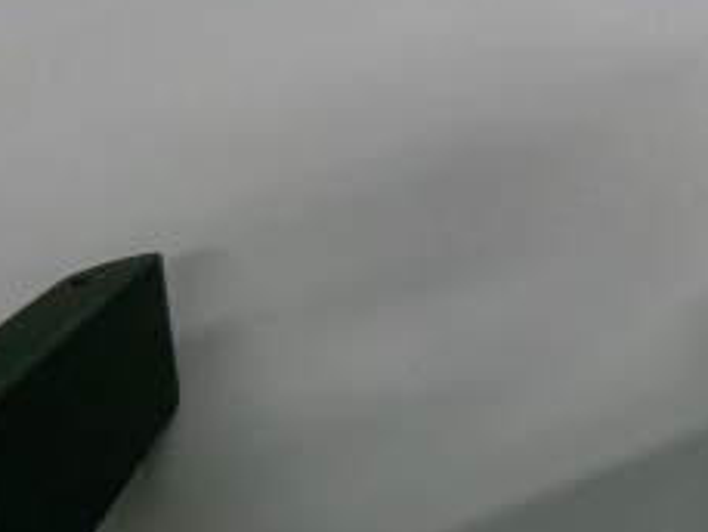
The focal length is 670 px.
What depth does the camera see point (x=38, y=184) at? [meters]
Approximately 0.122 meters.

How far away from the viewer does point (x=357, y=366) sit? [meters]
Point (x=357, y=366) sits about 0.111 meters away.

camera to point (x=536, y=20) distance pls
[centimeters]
Its depth is about 11.5 centimeters.

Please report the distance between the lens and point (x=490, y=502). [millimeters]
It's about 106 millimeters away.

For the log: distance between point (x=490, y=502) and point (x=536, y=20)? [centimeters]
Straight line: 8.3 centimeters.

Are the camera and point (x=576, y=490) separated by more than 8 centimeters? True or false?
True

